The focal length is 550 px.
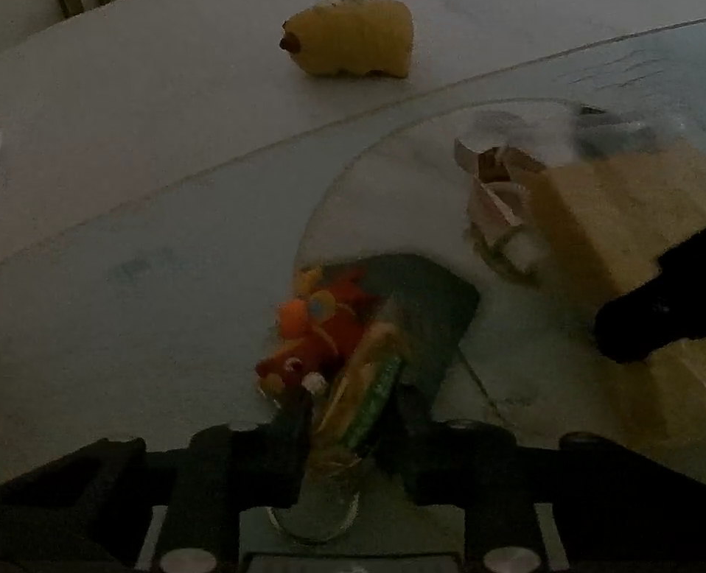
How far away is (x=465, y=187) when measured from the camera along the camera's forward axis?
9.47 inches

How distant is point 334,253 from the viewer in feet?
0.74

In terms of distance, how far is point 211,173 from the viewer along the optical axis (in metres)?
0.26

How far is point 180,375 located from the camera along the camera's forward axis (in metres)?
0.20

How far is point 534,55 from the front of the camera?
0.31 m

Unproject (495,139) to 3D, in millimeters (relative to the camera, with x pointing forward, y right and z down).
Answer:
(236, 64, -65)

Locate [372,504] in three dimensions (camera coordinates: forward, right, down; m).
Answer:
(0.152, 0.006, 0.063)

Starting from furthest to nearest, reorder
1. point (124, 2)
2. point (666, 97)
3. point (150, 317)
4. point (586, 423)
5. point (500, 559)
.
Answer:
point (124, 2)
point (666, 97)
point (150, 317)
point (586, 423)
point (500, 559)

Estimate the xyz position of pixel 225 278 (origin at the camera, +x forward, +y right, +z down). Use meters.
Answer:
(0.221, -0.052, -0.003)

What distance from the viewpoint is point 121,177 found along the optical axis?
267 mm

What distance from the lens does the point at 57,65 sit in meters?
0.36

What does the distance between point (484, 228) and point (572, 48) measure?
0.19 meters

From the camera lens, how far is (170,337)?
20.5 cm

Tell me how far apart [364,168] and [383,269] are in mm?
63

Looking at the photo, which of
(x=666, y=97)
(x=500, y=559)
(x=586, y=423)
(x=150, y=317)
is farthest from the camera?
(x=666, y=97)

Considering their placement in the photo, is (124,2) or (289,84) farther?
(124,2)

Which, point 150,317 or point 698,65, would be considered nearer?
point 150,317

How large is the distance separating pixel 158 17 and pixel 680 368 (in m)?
0.43

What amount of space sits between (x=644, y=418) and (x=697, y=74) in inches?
11.04

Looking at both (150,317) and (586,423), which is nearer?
(586,423)

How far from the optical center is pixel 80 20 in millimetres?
411

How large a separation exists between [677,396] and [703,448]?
34 mm

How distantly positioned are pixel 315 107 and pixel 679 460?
243mm
